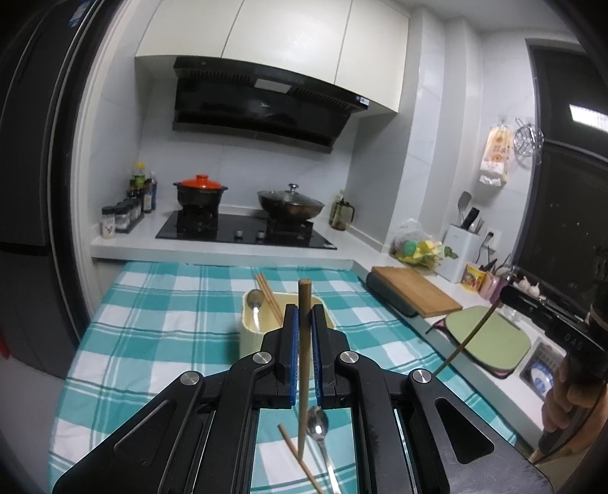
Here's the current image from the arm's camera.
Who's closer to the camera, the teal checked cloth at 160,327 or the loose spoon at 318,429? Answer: the loose spoon
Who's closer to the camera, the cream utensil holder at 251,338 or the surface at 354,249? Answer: the cream utensil holder at 251,338
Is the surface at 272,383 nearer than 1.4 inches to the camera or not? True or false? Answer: false
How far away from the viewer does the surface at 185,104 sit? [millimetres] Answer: roughly 844 millimetres
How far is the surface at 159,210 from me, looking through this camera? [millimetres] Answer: roughly 1070 millimetres
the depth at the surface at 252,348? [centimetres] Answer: roughly 36.0 centimetres
